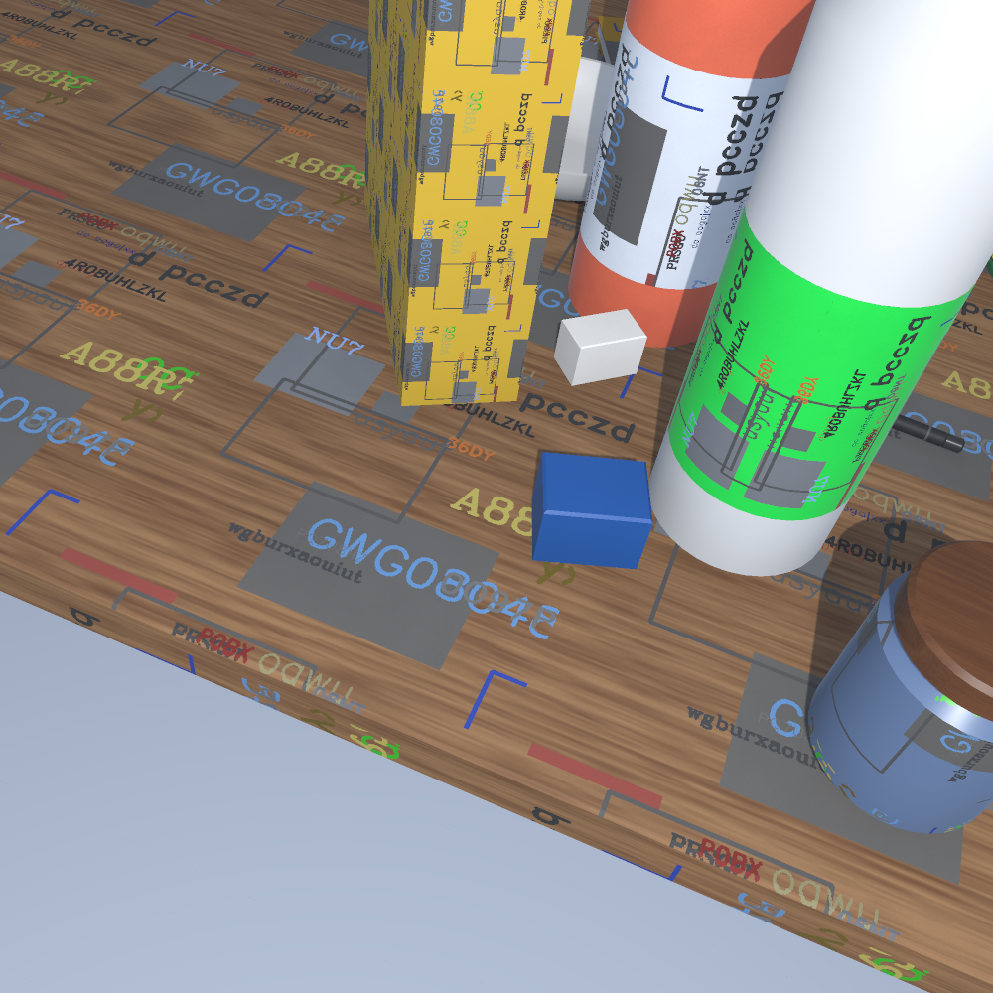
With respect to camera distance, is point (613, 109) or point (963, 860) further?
point (613, 109)

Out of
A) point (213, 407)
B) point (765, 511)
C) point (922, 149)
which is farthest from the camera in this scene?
point (213, 407)

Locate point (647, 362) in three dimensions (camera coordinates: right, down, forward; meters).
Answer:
(0.083, -0.073, 0.553)

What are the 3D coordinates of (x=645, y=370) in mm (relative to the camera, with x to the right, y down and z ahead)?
(81, -68, 548)

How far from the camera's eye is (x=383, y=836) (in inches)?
45.90

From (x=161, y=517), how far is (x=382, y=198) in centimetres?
20.5

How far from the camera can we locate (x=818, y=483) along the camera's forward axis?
16.38 inches

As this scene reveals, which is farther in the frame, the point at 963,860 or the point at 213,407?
the point at 213,407

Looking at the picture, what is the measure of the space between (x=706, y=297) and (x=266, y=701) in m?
0.310

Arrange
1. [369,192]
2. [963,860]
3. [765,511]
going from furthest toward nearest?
[369,192] → [765,511] → [963,860]

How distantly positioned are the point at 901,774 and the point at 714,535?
130 mm

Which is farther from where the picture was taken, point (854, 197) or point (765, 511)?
point (765, 511)

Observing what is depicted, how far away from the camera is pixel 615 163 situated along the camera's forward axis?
1.646 ft

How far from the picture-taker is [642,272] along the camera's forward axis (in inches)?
20.76

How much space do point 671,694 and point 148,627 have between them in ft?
0.707

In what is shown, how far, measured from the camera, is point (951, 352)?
0.592 metres

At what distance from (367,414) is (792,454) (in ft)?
0.681

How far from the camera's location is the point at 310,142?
0.657m

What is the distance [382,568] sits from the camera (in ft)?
1.445

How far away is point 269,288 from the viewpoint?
0.556 meters

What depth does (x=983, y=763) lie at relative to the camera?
1.115ft

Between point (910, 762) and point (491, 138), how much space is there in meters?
0.282

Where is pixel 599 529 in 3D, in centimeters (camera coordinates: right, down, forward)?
(4.4, 1.4, 43.5)
